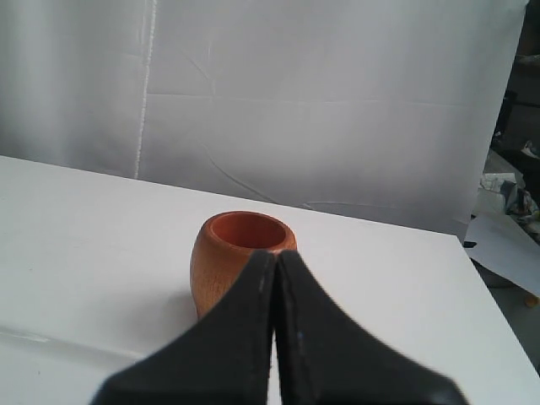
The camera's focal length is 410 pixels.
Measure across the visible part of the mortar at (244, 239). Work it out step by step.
True size ~ 10.4 cm
Opposite edges: (190, 278), (274, 218)
Apparent size = sqrt((274 - 190)**2 + (278 - 218)**2) = 103 px
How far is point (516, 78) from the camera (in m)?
3.34
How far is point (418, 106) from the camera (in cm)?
73.8
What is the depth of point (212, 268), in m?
0.37
